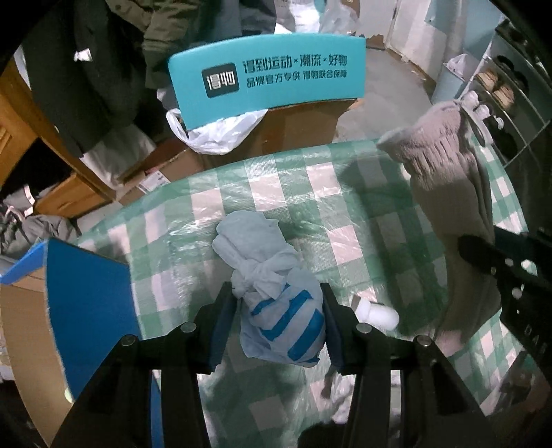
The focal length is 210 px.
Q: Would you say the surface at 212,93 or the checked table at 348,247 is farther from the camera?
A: Looking at the surface at 212,93 and the checked table at 348,247, the one further back is the surface at 212,93.
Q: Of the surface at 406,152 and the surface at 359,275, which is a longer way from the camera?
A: Comparing the surface at 406,152 with the surface at 359,275, the object at greater depth is the surface at 359,275.
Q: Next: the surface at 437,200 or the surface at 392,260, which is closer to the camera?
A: Depth-wise, of the surface at 437,200 and the surface at 392,260, the nearer is the surface at 437,200.
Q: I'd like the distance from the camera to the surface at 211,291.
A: The depth of the surface at 211,291 is 17.4 centimetres.
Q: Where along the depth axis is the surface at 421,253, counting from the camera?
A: The distance between the lens and the surface at 421,253 is 19.8 centimetres.
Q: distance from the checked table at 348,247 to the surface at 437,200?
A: The real-world distance between the checked table at 348,247 and the surface at 437,200 is approximately 10.4 centimetres.
